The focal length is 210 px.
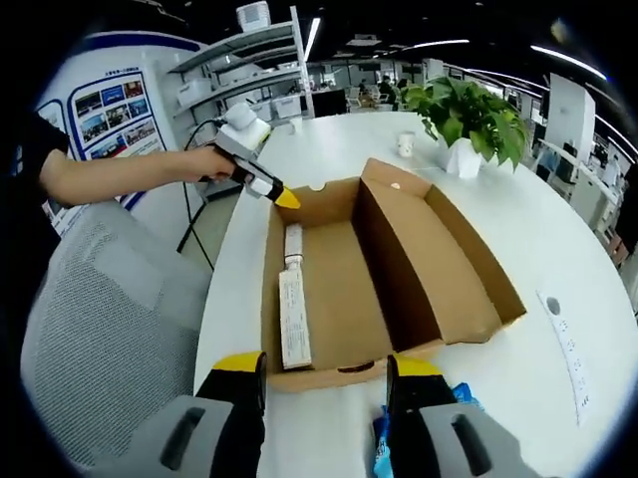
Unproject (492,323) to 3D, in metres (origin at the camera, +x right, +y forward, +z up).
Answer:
(0.205, 0.193, -0.082)

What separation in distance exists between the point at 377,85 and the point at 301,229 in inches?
246.41

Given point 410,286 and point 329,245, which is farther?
point 329,245

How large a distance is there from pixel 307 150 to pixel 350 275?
0.632 meters

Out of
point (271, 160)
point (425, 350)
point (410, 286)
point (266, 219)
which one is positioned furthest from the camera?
point (271, 160)

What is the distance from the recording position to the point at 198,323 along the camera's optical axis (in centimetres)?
30.5

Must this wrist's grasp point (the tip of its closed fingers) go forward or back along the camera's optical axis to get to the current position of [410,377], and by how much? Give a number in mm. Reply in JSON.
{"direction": "back", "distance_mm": 50}

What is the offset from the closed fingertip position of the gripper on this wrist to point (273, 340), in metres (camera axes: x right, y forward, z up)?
(-0.063, 0.061, -0.025)

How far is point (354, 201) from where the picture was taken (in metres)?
0.373

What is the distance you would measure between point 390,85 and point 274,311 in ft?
20.956

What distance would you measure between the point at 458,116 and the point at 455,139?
3.41 inches

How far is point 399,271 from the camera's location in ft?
0.775

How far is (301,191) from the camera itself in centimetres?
34.6

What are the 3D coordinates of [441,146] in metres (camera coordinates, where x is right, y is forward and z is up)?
(0.336, 0.496, 0.327)

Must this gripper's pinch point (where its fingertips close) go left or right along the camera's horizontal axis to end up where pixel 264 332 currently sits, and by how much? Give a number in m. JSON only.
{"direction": "left", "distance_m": 0.069}

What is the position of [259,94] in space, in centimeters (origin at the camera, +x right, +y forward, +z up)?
(-140.1, 321.0, 337.3)

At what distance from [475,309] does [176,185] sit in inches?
92.90

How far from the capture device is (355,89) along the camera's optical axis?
403.0 cm

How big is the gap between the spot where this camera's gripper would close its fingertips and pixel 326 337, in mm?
133

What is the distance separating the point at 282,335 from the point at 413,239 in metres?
0.185

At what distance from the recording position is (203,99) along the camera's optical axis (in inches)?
51.35

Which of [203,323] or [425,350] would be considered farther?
[203,323]

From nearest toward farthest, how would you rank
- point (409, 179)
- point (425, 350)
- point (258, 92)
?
point (425, 350) → point (409, 179) → point (258, 92)

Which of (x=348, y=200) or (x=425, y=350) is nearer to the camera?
(x=425, y=350)

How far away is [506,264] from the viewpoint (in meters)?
0.282

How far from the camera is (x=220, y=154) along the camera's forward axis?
0.261 meters

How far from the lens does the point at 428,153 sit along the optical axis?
0.630 m
